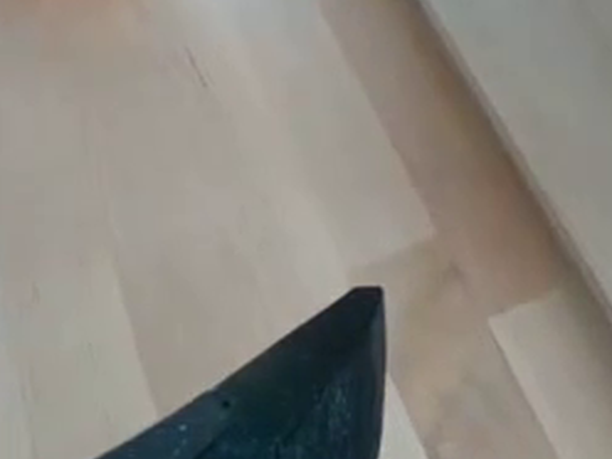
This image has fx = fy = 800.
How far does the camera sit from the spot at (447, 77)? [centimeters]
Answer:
It's 41.5 centimeters away.
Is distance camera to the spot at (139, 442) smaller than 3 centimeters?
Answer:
No.
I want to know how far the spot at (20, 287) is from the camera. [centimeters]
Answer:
The depth is 38.8 centimeters.
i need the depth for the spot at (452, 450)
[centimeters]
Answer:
Looks like 32.2 centimeters.
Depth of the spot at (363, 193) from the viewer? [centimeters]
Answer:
The spot at (363, 193) sits about 38.8 centimeters away.
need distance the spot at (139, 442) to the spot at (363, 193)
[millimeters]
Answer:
Approximately 322 millimeters.
